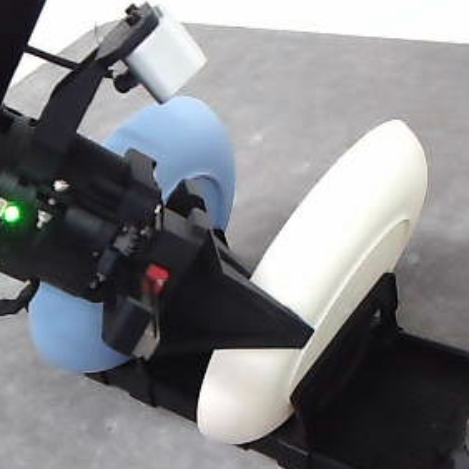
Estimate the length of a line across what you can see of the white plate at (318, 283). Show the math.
Physical size: about 18.2 cm
Edges: (209, 438), (414, 135)
Size in the image = sqrt((414 - 209)^2 + (438 - 135)^2) = 366 px
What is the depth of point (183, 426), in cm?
51.0
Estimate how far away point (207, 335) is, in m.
0.35
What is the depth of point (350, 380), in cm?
47.7
